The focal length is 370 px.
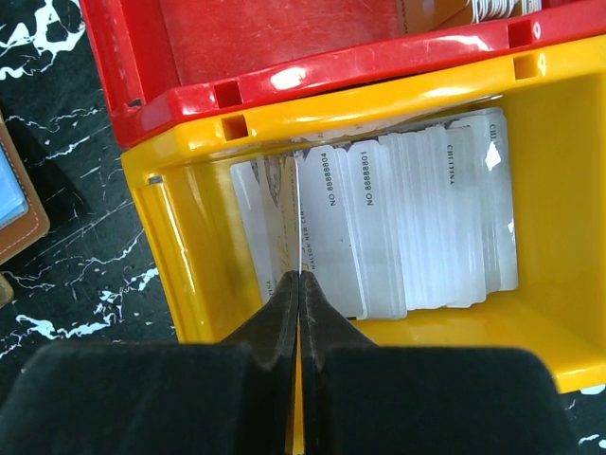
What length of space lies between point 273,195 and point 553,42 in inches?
4.63

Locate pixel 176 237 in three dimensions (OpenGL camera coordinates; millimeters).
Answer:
(-52, -3, -152)

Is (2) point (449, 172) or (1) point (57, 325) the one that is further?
(1) point (57, 325)

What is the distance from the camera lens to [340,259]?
0.18 metres

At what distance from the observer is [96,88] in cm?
18.1

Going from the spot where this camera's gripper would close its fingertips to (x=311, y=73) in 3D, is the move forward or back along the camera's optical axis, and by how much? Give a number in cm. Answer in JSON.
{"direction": "back", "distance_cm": 4.0}

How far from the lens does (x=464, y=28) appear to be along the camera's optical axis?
11.0cm

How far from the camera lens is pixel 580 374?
13.4 centimetres

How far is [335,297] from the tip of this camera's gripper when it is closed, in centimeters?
4.4

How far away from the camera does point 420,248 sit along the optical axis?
17.8 cm

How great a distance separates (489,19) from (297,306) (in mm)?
120

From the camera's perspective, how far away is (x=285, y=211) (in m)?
0.16

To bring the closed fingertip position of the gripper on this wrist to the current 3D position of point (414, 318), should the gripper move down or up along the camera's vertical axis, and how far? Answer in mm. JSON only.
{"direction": "down", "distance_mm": 24}

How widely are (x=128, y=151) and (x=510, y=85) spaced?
0.453ft

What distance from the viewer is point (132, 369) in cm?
3.2

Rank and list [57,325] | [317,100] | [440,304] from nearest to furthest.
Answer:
[317,100], [440,304], [57,325]

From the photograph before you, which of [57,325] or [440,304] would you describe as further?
[57,325]

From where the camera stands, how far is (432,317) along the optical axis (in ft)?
0.60

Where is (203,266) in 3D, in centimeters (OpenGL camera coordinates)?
(-4.5, -1.6, -16.5)

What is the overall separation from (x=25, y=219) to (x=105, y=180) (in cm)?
4.0

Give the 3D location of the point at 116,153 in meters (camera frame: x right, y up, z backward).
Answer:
(-0.095, 0.040, -0.188)

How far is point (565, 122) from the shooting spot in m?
0.13

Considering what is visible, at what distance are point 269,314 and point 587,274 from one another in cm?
12.4

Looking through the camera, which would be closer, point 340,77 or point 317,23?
point 340,77

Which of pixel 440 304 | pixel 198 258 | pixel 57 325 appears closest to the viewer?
pixel 198 258

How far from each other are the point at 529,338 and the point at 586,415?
5.05 inches

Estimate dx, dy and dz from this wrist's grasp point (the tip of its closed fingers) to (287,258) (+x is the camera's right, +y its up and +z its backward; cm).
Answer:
(-0.6, 0.8, -1.6)
